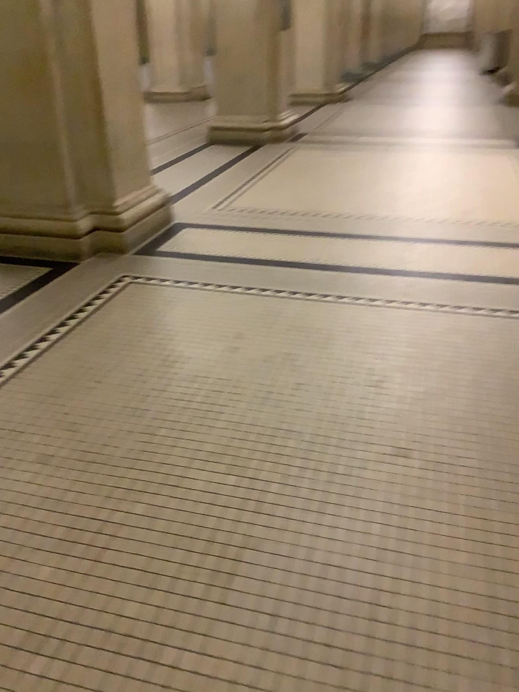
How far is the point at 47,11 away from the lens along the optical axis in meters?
3.11

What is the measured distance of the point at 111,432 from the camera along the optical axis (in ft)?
6.68

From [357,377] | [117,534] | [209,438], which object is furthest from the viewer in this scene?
[357,377]

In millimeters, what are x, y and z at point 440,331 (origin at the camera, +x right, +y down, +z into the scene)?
(775, -61, 2613)

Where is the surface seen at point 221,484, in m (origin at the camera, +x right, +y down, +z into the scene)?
(-0.11, 0.41, 1.79)

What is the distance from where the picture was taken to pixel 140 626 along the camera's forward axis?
1376 mm

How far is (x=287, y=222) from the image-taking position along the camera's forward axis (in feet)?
13.4

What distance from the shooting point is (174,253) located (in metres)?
3.59

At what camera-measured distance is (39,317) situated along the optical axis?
288 cm

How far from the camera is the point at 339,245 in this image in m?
3.66

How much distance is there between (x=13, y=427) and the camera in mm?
2073

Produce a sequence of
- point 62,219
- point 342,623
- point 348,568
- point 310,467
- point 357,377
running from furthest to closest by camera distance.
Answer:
point 62,219, point 357,377, point 310,467, point 348,568, point 342,623

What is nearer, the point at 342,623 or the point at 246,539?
the point at 342,623

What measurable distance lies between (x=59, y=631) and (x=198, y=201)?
11.7 feet

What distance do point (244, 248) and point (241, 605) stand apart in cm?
254

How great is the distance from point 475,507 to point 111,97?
290 cm

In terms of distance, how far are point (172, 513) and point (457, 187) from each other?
3842 mm

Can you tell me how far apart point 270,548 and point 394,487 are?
0.42m

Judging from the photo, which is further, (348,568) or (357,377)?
(357,377)

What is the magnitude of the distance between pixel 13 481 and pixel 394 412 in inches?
48.6

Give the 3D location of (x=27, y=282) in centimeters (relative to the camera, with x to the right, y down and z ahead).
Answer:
(-125, -34, 330)

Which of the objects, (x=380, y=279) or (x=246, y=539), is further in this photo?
(x=380, y=279)

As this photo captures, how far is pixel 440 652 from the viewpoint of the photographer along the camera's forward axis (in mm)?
1297
